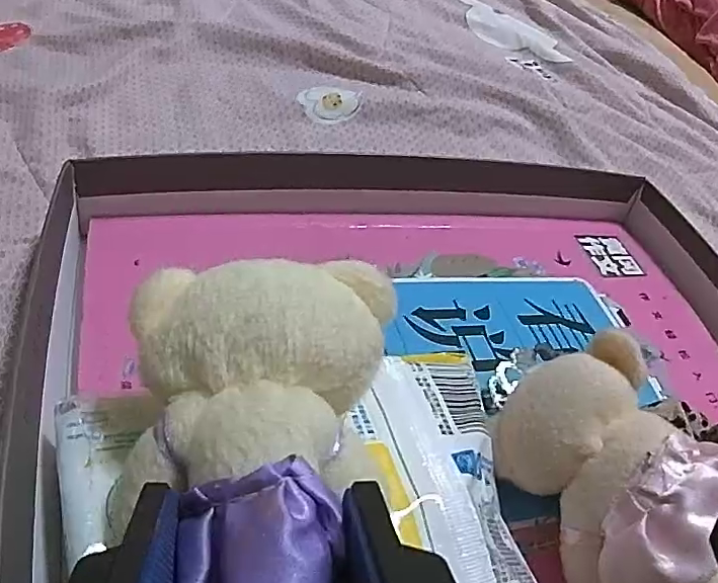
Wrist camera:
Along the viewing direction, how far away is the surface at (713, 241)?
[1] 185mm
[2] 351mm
[2]
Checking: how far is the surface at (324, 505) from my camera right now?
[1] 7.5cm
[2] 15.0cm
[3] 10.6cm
[3]
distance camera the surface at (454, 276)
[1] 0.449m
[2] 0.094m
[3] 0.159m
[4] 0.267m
[4]
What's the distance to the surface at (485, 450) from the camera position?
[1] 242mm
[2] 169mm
[2]
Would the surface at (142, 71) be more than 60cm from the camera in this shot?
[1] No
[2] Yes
[1]
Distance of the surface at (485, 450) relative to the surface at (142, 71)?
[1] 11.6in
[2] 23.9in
[1]
